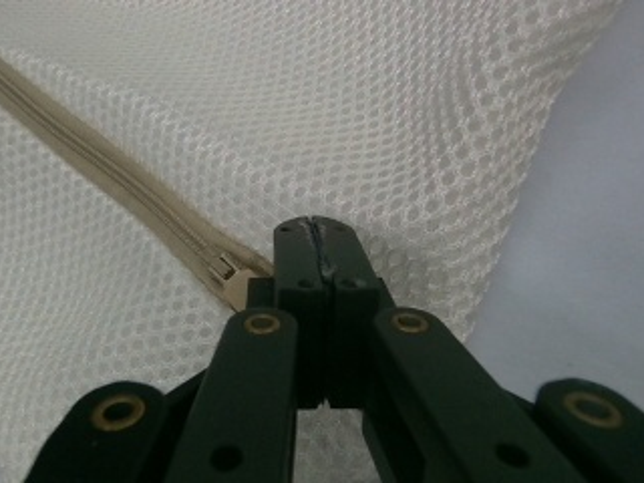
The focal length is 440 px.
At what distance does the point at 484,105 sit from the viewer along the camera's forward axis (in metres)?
0.103

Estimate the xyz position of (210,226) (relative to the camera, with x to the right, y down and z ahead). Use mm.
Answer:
(-30, -4, 115)

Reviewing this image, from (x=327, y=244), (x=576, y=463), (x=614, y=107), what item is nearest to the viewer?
(x=576, y=463)

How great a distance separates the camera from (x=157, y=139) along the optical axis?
0.130m

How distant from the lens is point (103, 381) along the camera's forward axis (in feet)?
0.329

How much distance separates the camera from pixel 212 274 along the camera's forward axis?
4.13 inches

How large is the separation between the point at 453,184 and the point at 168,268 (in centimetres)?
7.3

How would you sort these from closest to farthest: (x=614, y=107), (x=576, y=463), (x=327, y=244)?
(x=576, y=463) → (x=327, y=244) → (x=614, y=107)

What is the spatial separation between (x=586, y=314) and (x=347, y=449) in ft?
0.204

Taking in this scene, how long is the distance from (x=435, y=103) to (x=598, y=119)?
44 mm

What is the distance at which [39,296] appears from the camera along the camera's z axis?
0.124 metres

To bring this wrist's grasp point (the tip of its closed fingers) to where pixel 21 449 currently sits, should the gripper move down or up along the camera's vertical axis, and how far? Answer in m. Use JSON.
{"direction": "down", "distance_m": 0.044}

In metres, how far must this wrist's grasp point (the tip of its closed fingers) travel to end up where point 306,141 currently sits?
0.037

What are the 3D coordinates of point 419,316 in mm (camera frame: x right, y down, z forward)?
(16, 12, 72)

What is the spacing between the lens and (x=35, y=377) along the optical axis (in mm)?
108

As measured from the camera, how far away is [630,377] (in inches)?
3.85

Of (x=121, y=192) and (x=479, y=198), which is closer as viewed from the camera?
(x=479, y=198)

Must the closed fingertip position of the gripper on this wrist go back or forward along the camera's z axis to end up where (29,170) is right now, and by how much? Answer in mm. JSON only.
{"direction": "forward", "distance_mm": 31}

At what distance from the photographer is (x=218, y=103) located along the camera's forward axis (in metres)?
0.146

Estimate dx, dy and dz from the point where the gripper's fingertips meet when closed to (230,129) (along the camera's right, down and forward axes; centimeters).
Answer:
(-2.8, -4.1, 2.1)

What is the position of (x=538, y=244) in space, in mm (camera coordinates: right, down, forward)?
(52, 1, 111)

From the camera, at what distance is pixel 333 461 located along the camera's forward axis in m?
0.087

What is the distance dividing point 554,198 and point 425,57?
50mm

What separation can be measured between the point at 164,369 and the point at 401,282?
0.058m

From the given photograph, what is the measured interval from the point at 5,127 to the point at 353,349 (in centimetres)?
15.6

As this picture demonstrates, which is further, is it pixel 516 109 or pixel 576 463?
pixel 516 109
